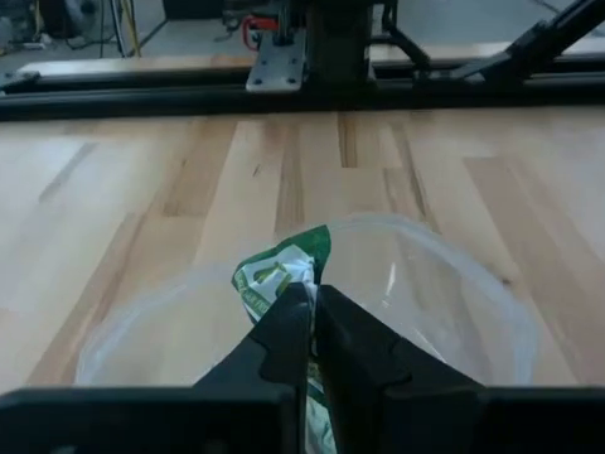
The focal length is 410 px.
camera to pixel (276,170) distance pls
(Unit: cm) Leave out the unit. 38.8
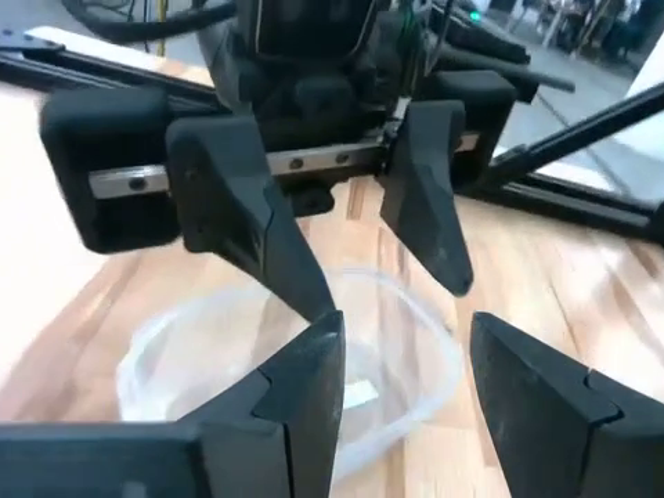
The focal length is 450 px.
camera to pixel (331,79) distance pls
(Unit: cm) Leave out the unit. 17.9
